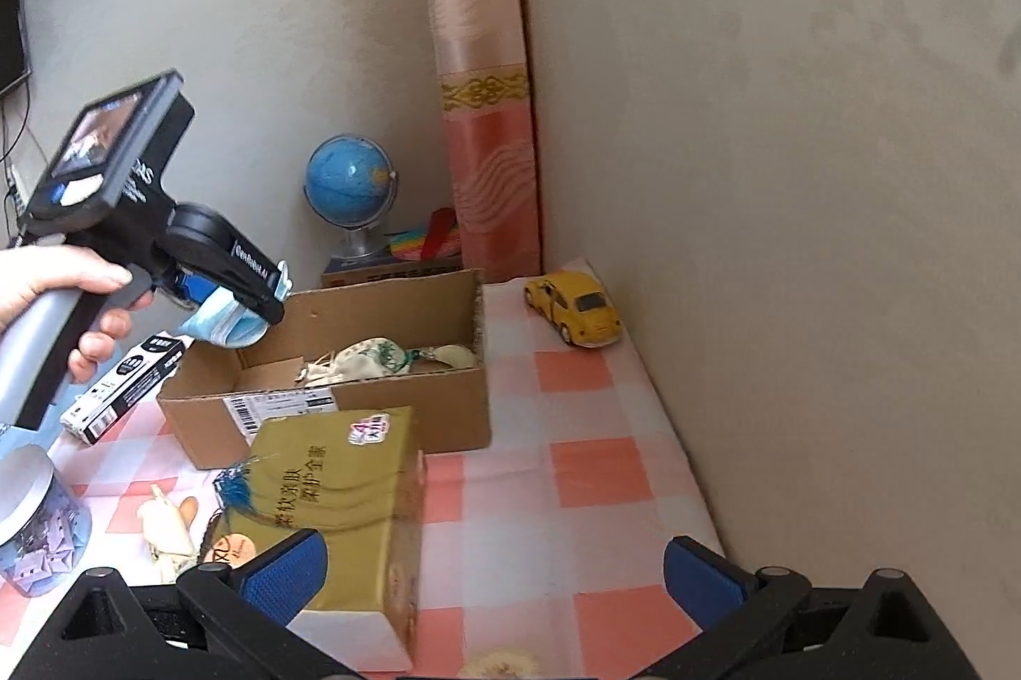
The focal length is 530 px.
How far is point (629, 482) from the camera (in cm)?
30.5
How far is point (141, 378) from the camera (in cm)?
44.3
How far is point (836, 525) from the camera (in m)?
0.17
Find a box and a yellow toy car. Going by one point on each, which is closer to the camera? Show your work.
Box: at (224, 401), depth: about 30.3 cm
Yellow toy car: at (572, 300), depth: about 41.8 cm
Compare the depths: 30.3 < 41.8
Closer to the camera: box
